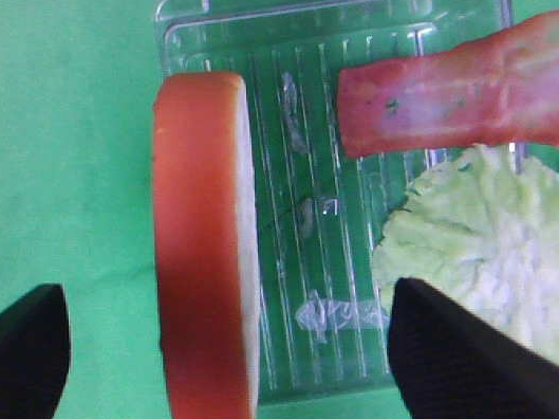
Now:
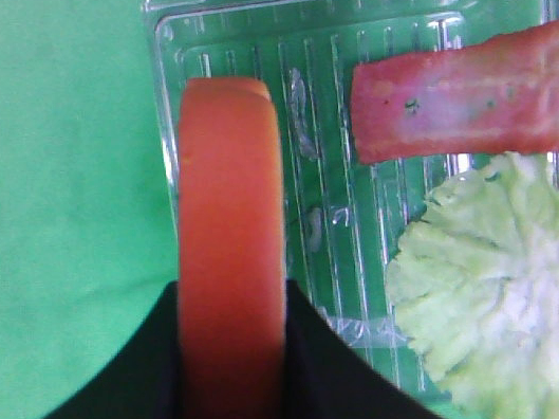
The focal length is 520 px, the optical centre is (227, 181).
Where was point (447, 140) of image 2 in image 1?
[424, 135]
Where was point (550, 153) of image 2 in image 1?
[511, 144]
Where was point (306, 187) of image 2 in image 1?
[299, 180]
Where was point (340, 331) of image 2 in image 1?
[331, 313]
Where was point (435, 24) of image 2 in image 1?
[412, 34]
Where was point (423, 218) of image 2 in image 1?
[404, 207]
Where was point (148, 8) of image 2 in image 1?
[158, 19]
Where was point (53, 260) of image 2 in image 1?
[68, 247]
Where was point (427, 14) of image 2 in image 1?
[404, 24]
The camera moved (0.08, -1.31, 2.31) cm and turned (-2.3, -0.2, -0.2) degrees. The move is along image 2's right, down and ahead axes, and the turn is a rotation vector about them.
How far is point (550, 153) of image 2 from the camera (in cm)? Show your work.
Match in image 1: (511, 144)
Lens distortion: small
Corrected for the turn = (511, 144) rotated by (2.3, 0.2, 0.2) degrees = (515, 124)
Shift in x = 515 − 550 = -35 px
Pixels from centre = 515 − 227 = 288 px
Depth = (focal length × move right − pixels from centre × move ahead) ÷ shift = (520 × 0.08 − 288 × 2.31) ÷ (-35) = (41.6 − 665.28) ÷ (-35) = -623.68 ÷ (-35) = 17.8 cm
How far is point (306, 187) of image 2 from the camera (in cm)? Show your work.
Match in image 1: (299, 180)
Lens distortion: small
Corrected for the turn = (299, 180) rotated by (2.3, 0.2, 0.2) degrees = (301, 159)
Shift in y = 159 − 187 = -28 px
Pixels from centre = 159 − 181 = -22 px
Depth = (focal length × move down − pixels from centre × move ahead) ÷ shift = (520 × (-1.31) − (-22) × 2.31) ÷ (-28) = (-681.2 − (-50.82)) ÷ (-28) = -630.38 ÷ (-28) = 22.5 cm
